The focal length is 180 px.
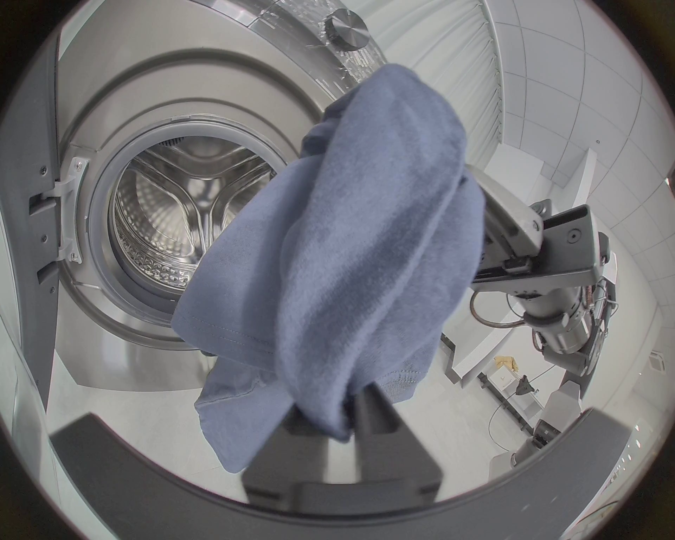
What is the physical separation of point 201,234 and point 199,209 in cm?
7.7

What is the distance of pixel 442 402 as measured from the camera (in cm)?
103.8

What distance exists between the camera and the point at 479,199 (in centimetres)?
6.9

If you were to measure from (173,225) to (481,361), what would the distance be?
7.203 feet

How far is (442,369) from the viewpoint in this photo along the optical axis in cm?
146.9

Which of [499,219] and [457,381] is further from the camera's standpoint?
[457,381]

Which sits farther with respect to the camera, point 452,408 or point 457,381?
point 457,381

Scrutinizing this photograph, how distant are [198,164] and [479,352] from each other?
211.5 cm

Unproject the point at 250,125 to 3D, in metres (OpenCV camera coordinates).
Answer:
(-0.097, -0.161, 0.160)

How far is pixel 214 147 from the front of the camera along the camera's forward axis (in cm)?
33.3

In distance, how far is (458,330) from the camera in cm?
213.8

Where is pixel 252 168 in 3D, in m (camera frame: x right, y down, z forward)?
(-0.225, -0.269, 0.425)

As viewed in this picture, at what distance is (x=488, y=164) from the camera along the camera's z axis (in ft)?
6.108

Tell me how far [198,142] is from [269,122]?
30.3 centimetres

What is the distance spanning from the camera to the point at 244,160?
1.301 ft

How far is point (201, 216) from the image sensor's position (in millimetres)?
409

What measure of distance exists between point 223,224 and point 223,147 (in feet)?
0.682

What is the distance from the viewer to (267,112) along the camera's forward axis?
160 mm

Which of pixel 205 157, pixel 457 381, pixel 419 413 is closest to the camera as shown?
pixel 205 157

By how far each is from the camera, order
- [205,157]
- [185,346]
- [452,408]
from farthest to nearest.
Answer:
[452,408] → [205,157] → [185,346]

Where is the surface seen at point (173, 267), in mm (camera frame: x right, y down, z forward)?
(-461, -5, 410)

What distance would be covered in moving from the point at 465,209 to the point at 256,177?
0.528 metres

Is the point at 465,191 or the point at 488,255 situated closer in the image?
the point at 465,191
